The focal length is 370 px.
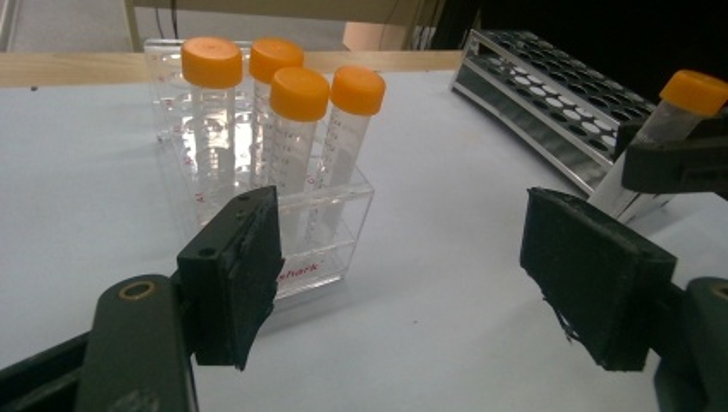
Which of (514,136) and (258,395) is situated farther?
(514,136)

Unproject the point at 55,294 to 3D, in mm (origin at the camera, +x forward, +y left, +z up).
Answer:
(176, 146, -43)

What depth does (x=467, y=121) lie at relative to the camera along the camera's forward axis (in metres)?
0.41

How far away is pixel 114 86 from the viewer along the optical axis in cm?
30.5

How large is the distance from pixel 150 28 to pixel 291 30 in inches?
42.75

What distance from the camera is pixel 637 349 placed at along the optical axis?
0.07 metres

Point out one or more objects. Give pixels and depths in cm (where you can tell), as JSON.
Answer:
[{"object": "clear plastic rack", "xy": [327, 249]}, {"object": "grey metal tube rack", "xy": [557, 84], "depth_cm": 34.3}, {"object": "orange cap", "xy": [692, 93], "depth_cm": 14.5}]

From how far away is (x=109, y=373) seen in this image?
4.7cm

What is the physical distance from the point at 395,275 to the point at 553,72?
274 mm

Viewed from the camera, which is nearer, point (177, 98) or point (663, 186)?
point (663, 186)

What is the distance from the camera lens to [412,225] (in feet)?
0.88

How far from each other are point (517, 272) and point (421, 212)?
0.260 ft

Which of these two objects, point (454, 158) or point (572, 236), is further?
point (454, 158)

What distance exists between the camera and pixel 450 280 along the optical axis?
24.0 cm

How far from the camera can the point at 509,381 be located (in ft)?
0.65

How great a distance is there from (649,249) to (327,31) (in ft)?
8.48

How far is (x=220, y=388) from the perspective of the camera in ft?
0.54

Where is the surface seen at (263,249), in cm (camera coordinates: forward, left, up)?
(8.5, 2.2, -1.0)
